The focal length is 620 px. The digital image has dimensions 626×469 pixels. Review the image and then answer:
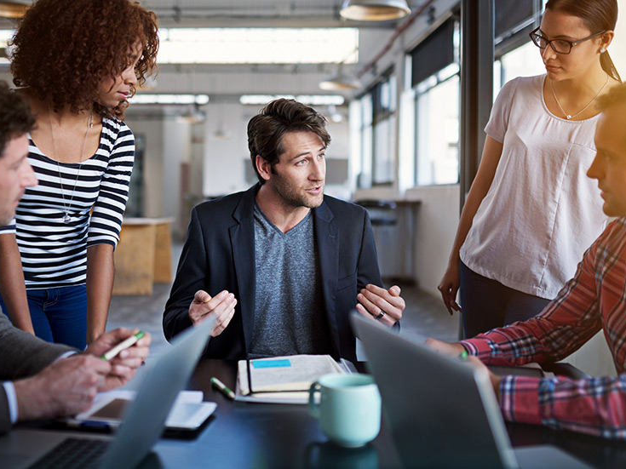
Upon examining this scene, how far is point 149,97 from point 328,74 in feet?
13.7

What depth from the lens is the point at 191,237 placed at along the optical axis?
1.82 m

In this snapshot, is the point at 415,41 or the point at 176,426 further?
the point at 415,41

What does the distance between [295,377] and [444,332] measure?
3.79 meters

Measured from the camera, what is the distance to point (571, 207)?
67.0 inches

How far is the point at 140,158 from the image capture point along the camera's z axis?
1658 centimetres

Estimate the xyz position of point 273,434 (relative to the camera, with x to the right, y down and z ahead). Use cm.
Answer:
(-6, 30, 93)

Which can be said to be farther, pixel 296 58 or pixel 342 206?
pixel 296 58

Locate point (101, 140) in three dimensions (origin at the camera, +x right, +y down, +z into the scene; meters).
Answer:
(-0.58, -0.26, 1.70)

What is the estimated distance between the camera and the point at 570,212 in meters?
1.70

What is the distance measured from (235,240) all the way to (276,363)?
62 cm

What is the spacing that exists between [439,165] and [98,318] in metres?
6.51

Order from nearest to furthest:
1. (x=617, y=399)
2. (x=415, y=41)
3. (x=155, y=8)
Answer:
(x=617, y=399)
(x=415, y=41)
(x=155, y=8)

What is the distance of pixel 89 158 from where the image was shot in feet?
5.52

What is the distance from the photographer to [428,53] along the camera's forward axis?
24.8 feet

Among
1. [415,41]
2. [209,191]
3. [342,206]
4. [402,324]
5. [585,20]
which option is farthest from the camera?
[209,191]

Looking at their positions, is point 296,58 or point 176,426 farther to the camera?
point 296,58

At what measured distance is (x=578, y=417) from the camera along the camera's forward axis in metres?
0.91

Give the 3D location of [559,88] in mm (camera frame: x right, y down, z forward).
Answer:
(701, -415, 1751)

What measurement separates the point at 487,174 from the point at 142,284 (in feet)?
18.0

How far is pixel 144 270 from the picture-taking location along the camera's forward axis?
268 inches

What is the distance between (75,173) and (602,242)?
4.32 feet

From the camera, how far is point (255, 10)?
9921mm
